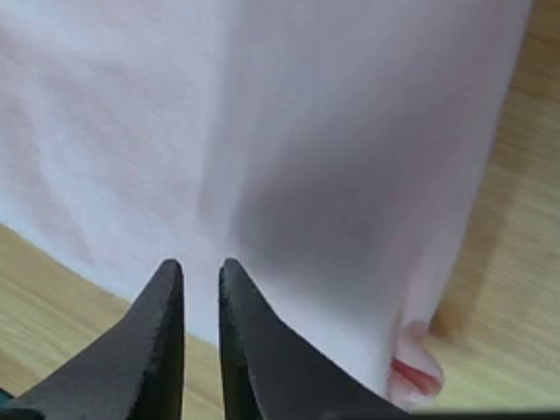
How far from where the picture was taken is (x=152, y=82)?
6.47 inches

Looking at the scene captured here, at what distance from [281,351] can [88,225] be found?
120 millimetres

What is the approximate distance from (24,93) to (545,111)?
122mm

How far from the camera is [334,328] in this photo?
0.595 ft

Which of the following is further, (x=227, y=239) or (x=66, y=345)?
(x=66, y=345)

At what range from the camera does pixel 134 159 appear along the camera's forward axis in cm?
18.1

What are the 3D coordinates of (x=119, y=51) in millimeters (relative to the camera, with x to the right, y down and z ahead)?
(-36, -35, 163)

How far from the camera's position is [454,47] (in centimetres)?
13.0

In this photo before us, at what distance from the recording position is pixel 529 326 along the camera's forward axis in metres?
0.171

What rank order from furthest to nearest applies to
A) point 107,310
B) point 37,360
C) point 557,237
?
point 37,360, point 107,310, point 557,237

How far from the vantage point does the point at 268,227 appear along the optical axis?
17.4 centimetres

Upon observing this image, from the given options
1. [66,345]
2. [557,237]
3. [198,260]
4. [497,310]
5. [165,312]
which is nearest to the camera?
[165,312]

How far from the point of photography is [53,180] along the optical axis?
19.8 centimetres

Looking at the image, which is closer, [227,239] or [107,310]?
[227,239]

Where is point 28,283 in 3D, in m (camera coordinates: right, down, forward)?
(-0.103, 0.030, 0.302)

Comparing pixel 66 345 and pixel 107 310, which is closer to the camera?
pixel 107 310

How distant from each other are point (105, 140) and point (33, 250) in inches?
4.47

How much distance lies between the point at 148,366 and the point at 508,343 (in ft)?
0.372

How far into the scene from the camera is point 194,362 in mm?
269

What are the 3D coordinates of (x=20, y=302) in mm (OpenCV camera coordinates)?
(-113, 40, 320)

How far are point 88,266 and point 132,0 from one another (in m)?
0.088

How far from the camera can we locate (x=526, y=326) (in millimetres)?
172
